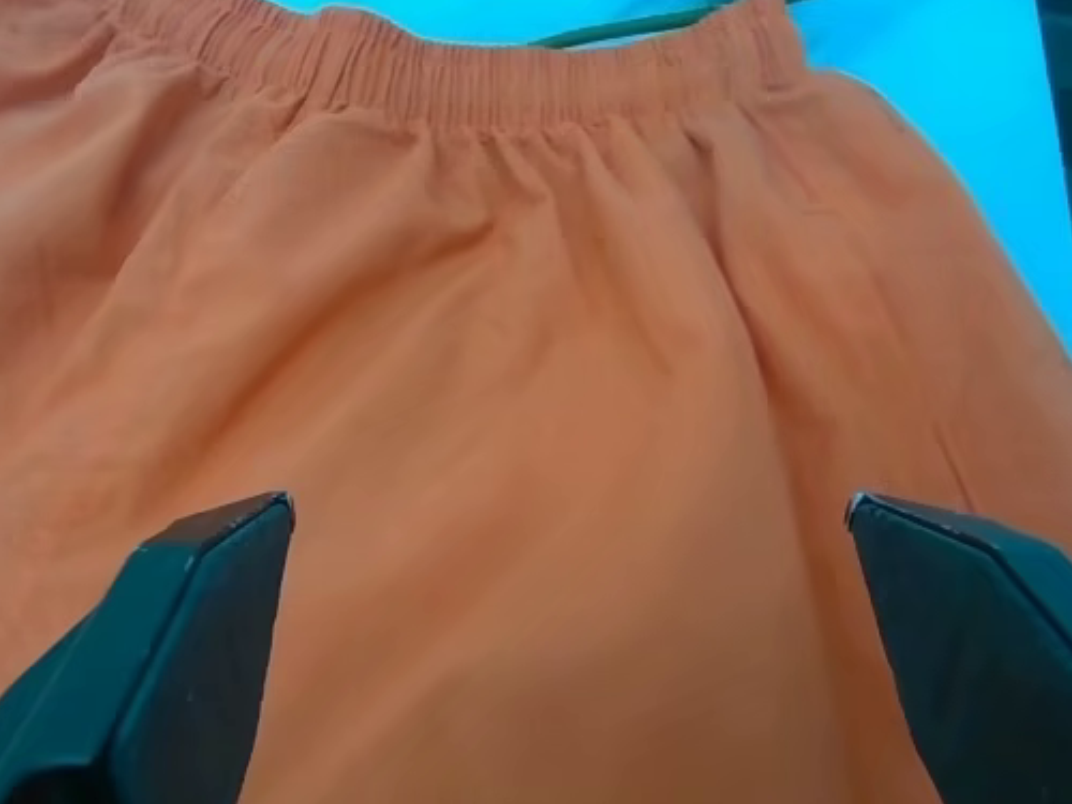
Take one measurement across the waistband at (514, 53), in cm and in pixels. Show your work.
Physical size: about 18.5 cm
Edges: (143, 36), (803, 68)
Size in the image = sqrt((803 - 143)^2 + (68 - 36)^2) = 661 px
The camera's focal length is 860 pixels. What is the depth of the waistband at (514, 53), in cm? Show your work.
Distance from the camera = focal length * physical size / size in the image = 860 * 18.5 / 661 = 24.1 cm
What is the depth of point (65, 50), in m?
0.241
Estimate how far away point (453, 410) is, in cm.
18.6
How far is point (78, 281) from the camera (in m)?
0.206
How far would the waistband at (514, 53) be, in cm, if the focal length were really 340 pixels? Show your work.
Distance from the camera = focal length * physical size / size in the image = 340 * 18.5 / 661 = 9.5 cm
